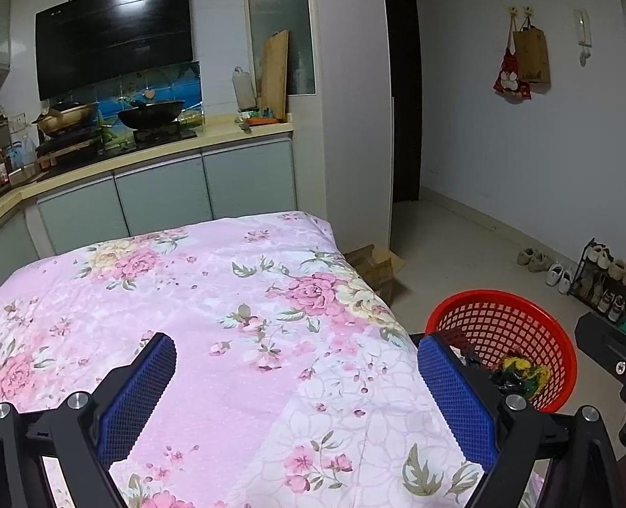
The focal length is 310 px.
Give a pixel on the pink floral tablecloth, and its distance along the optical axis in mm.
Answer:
[205,321], 337 mm

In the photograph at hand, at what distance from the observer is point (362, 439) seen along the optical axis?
0.674 ft

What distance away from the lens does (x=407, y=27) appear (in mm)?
1803

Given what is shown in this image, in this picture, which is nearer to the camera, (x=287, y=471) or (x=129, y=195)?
(x=287, y=471)

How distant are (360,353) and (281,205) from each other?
1.14m

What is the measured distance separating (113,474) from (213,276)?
292mm

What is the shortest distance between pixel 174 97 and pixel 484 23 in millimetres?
1978

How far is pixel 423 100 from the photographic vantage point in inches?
84.11

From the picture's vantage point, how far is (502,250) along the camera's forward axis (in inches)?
67.66

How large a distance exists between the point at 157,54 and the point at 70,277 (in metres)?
1.32

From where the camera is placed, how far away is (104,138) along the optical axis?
4.271ft

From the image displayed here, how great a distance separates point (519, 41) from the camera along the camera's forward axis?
1.17 meters

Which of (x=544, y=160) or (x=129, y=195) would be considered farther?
(x=544, y=160)

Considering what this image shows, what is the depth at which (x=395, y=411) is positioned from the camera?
0.739 ft

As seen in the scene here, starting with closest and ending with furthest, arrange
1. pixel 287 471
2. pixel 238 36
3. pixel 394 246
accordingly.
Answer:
1. pixel 287 471
2. pixel 238 36
3. pixel 394 246

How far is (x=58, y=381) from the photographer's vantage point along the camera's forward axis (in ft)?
0.78

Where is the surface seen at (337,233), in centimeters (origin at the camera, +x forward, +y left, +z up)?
(122.9, -9.8, 8.3)

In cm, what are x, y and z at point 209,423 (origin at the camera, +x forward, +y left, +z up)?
(22.4, 8.6, -14.4)
